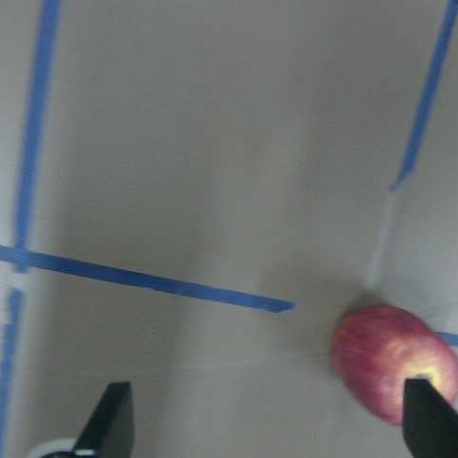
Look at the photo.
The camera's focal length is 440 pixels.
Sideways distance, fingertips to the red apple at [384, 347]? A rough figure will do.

Right: 8 cm.

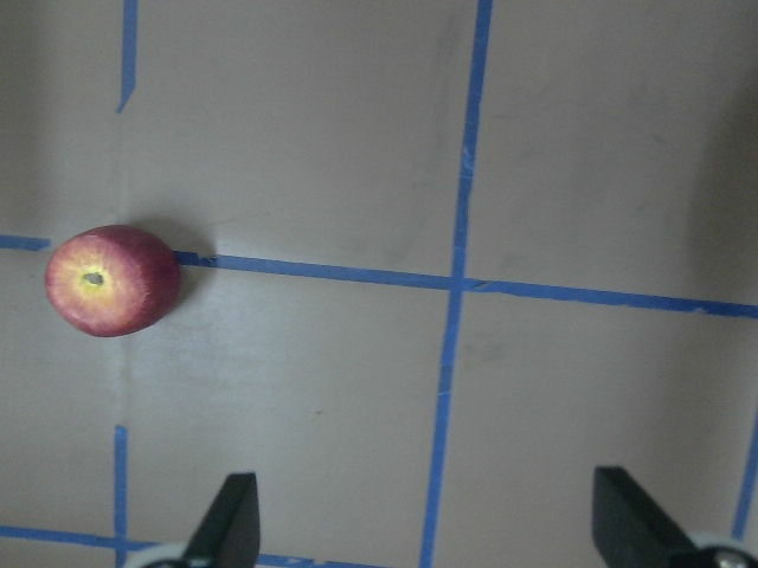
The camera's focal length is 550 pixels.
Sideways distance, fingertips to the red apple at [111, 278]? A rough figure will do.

Left: 18 cm.

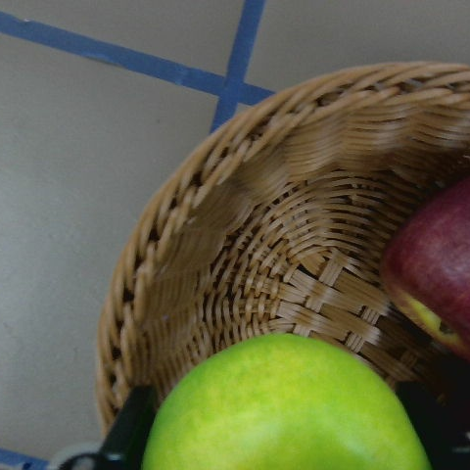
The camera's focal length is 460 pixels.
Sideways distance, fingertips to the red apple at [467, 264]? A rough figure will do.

Right: 7 cm.

